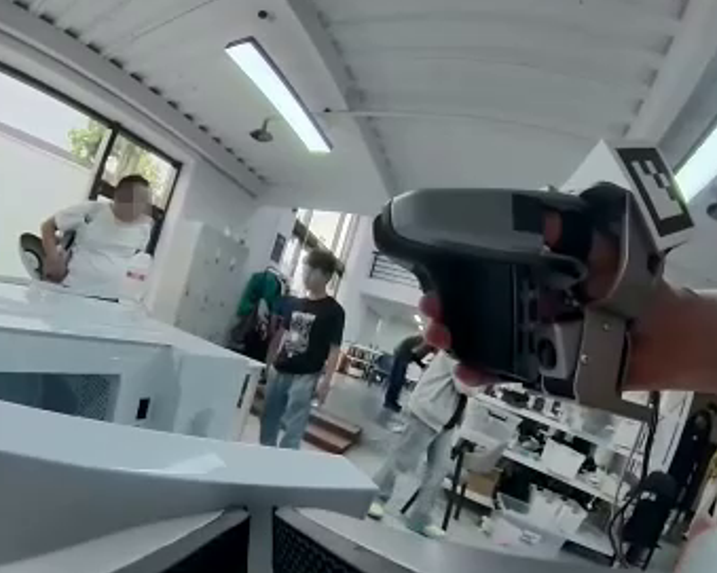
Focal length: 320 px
Relative to the camera, the point at (x=424, y=252) sits at a depth of 19.2 cm.
In this image, the depth of the point at (x=481, y=132) is roughly 261.5 cm.
Of the two, the point at (x=369, y=208) and the point at (x=481, y=309), the one nearest the camera is the point at (x=481, y=309).
The distance between the lens and the point at (x=142, y=142) is 297.7 cm.
The Euclidean distance from the point at (x=481, y=309) to the point at (x=424, y=252) measures 5.7 cm.
The range from the camera to the point at (x=546, y=311) is 20.5 cm.
